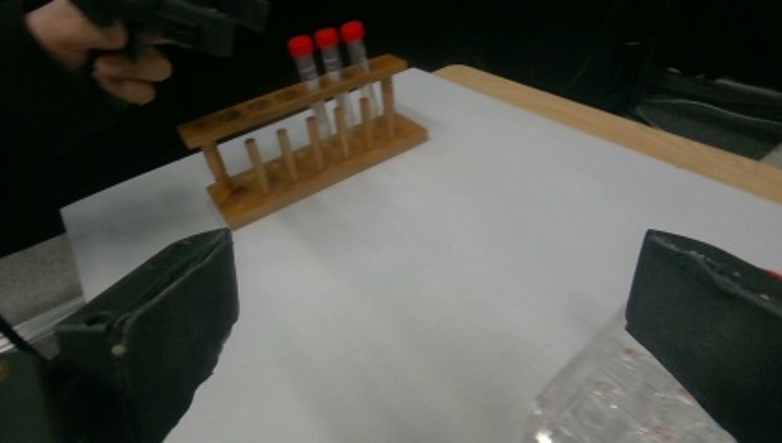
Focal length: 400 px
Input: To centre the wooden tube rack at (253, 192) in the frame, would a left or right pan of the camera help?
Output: Left.
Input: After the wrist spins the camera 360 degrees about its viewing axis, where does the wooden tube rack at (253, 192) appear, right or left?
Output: Left.
